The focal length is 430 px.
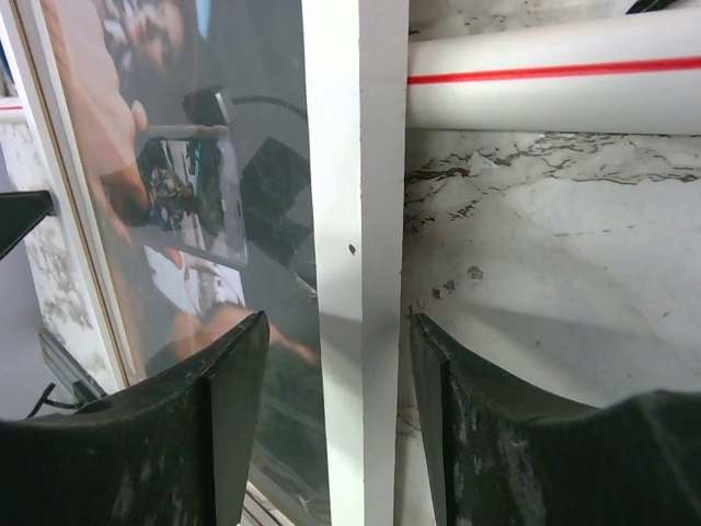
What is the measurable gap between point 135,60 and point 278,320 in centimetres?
15.3

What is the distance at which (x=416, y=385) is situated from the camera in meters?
0.134

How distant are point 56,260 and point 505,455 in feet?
2.084

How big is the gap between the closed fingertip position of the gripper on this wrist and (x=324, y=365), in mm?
24

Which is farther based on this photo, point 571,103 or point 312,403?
point 312,403

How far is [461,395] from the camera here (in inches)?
3.13

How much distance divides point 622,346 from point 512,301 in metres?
0.034

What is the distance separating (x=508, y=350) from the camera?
150mm

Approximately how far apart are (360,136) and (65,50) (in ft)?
0.865

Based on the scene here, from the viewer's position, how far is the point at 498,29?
0.417ft

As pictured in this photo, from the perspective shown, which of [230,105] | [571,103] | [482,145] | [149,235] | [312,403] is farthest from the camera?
[149,235]

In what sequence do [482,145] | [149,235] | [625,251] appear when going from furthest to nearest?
[149,235], [482,145], [625,251]

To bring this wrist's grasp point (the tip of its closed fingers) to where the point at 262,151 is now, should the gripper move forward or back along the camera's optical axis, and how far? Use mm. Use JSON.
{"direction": "forward", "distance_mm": 20}

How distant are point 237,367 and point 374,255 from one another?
53mm

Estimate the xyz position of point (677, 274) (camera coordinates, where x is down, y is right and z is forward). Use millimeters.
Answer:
(2, 85, 112)

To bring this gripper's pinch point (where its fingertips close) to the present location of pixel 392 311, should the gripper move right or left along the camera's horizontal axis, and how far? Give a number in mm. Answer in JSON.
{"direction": "right", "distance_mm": 19}

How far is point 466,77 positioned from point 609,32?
3.3 cm

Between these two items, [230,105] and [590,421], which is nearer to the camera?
[590,421]

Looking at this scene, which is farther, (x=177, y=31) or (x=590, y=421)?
(x=177, y=31)

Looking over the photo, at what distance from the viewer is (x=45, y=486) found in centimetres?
4.9

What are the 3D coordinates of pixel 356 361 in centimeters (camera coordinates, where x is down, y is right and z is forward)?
(3.3, 0.1, 15.0)

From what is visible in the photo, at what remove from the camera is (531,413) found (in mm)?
63

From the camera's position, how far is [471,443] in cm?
7.2

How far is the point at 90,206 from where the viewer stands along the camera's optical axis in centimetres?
33.7

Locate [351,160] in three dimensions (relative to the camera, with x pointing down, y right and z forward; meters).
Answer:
(-0.030, -0.001, 0.124)

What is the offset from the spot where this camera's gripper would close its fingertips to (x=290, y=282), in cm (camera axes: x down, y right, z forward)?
(-1.3, -2.1, 3.4)

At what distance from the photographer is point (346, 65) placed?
0.115 m
